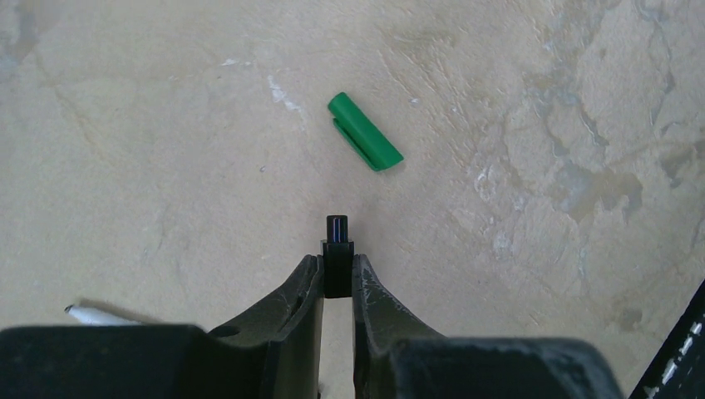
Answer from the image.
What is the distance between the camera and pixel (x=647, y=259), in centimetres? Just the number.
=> 18.2
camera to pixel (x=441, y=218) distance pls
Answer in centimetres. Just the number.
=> 17.7
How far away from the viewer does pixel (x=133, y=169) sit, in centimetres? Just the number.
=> 17.1
